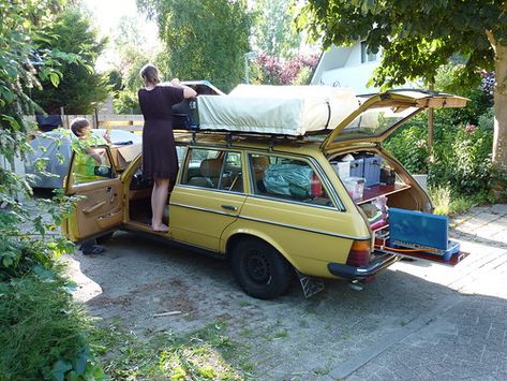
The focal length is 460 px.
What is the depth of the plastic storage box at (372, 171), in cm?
545.5
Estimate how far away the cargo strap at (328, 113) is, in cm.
455.1
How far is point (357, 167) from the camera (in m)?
5.152
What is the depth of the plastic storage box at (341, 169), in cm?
469.9
